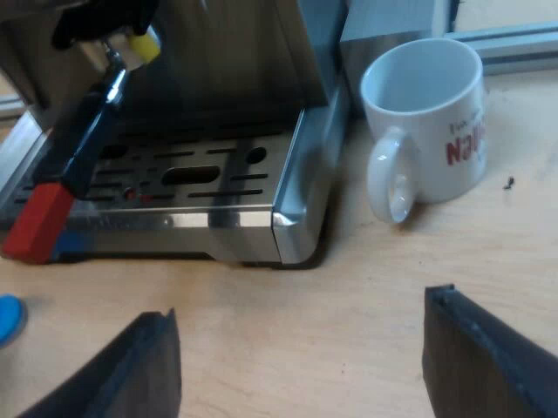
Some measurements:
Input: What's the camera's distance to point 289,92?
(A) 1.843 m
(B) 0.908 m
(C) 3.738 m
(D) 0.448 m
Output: D
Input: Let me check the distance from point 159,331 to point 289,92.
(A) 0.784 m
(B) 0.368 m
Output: B
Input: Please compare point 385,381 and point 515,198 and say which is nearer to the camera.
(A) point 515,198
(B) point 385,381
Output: B
